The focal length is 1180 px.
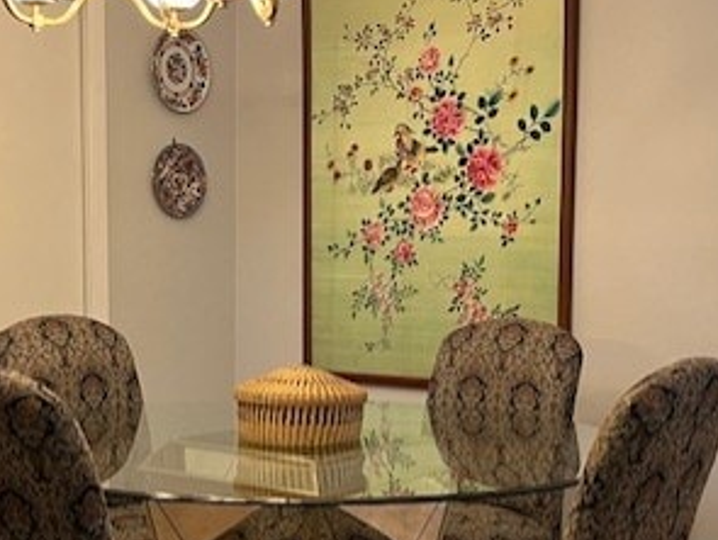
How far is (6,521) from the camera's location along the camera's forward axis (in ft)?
6.05

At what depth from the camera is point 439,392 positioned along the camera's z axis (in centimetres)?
332

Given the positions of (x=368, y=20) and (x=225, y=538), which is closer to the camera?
(x=225, y=538)

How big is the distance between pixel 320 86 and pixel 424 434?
1.75 metres

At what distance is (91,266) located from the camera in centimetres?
388

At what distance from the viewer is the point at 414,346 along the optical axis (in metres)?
3.95

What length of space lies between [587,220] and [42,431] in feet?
7.36

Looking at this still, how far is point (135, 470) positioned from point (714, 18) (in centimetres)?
210

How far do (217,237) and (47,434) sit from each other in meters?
2.65

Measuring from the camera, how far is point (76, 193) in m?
3.84

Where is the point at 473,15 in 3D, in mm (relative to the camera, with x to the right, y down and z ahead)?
(359, -795, 3804)

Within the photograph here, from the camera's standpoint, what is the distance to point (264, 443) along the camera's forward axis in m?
2.49

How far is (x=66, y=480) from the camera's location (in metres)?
1.75

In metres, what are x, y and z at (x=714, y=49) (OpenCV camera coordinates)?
(0.99, -0.61, 3.38)

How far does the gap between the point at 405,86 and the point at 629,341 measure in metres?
1.13

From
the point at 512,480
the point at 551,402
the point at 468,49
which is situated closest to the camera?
the point at 512,480

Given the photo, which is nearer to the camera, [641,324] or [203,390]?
[641,324]

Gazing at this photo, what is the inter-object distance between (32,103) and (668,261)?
77.8 inches

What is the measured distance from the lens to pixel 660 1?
347cm

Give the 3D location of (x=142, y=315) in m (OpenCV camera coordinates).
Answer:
(-0.75, 0.16, 4.07)

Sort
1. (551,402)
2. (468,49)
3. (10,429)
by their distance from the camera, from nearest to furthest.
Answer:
(10,429), (551,402), (468,49)

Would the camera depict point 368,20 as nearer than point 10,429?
No

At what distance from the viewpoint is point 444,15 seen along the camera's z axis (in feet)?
12.7
